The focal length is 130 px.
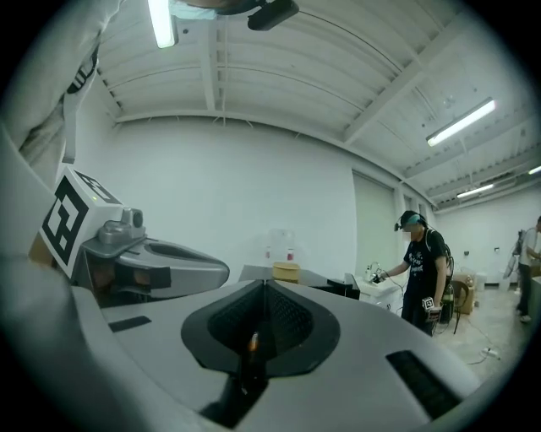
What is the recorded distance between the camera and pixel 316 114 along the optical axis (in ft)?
4.216

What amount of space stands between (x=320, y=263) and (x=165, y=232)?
1596mm

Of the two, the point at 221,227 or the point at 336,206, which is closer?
the point at 221,227

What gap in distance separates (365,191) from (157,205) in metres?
2.741

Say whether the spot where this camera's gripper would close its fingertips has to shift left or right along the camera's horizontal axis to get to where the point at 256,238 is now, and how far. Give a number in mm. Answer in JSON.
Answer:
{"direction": "left", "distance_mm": 122}

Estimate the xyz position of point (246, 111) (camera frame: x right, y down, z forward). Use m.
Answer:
(-0.285, -1.248, 1.268)

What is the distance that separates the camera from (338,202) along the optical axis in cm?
144.7

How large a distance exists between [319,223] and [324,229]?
8.2cm

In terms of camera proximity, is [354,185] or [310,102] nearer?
[310,102]

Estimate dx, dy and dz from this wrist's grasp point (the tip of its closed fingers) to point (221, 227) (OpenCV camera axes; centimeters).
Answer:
(-44.4, 5.7, 104.0)

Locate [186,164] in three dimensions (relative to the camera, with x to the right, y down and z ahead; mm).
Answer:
(-908, -552, 1187)

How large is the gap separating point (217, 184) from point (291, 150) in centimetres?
95.9

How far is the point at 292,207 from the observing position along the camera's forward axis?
4.315 feet

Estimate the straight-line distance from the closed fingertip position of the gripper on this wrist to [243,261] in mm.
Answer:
1105

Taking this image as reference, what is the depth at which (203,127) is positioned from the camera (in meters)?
1.308

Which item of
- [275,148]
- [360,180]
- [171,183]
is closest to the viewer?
[171,183]

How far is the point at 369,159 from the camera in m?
1.582

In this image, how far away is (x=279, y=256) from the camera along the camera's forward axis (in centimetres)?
97.1

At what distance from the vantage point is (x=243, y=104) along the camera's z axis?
1.255m

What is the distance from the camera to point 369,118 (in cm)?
99.5

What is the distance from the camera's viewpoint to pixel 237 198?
1227 millimetres

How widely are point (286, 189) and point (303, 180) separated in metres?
0.234

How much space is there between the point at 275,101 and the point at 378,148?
1.654m

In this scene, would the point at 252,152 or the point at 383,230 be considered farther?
the point at 383,230

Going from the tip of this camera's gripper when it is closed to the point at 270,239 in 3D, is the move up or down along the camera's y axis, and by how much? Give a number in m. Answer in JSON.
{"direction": "down", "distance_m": 0.139}

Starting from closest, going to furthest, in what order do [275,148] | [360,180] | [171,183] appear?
[171,183]
[275,148]
[360,180]

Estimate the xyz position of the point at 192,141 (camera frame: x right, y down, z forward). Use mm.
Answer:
(-921, -883, 1249)
